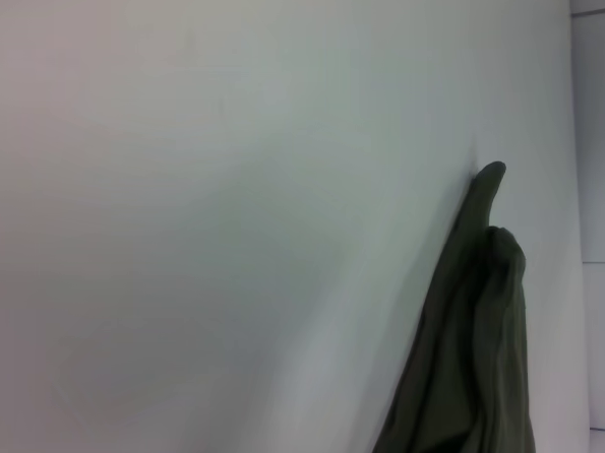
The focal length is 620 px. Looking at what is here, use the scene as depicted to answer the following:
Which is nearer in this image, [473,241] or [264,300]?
[264,300]

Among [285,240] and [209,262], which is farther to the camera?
[285,240]

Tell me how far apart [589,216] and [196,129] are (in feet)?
3.159

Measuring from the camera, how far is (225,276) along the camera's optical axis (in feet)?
0.436

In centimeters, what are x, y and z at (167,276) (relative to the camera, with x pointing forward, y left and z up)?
(11.6, 2.5, -0.9)

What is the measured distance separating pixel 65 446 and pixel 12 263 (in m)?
0.030

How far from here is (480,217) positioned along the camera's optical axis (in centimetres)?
31.7

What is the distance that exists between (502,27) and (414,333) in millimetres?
273

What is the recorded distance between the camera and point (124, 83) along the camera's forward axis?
10.7cm

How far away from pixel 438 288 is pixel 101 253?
0.192 meters

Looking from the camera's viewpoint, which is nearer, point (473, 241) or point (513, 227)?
point (473, 241)

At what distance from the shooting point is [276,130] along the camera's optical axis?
0.503 feet

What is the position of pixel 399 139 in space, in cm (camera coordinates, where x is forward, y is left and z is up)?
(23.7, -3.7, 3.3)

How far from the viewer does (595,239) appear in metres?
0.985

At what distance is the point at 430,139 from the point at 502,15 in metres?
0.210

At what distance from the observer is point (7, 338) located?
8.6 centimetres

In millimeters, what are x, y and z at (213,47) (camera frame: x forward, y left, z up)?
(130, 19, 38)

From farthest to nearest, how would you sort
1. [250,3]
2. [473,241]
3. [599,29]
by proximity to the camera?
1. [599,29]
2. [473,241]
3. [250,3]

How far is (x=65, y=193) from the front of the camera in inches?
3.77

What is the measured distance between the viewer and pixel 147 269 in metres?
0.112

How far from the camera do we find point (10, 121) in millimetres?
87

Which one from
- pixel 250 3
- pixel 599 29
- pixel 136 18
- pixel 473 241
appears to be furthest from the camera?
pixel 599 29
